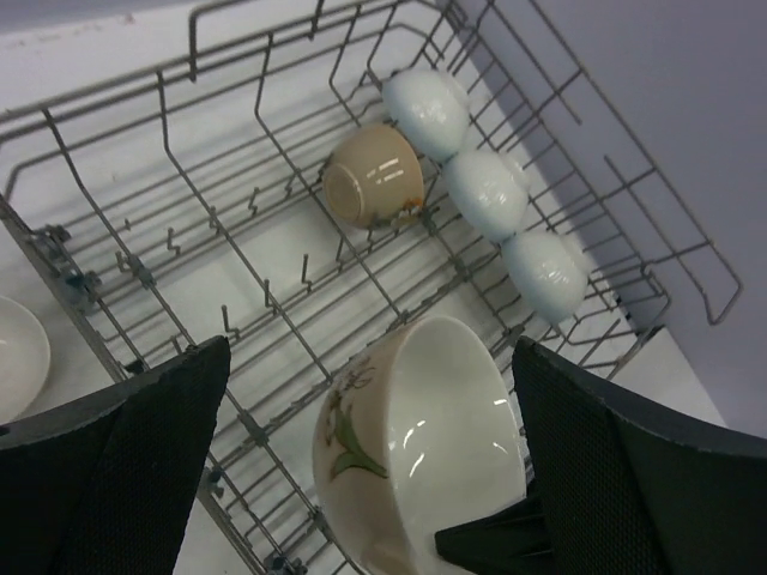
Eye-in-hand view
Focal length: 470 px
(1) what depth is the rack @ <185, 228> at
Tell me briefly.
Solution: Approximately 49.5 cm.
(2) How far should the jaws open to grab the beige bowl @ <372, 176>? Tell me briefly.
Solution: Around 10.2 cm across.
(3) Could you tell me how far apart the rack @ <185, 228> and the beige bowl @ <372, 176> really are? Tell me briefly.
Solution: roughly 20.8 cm
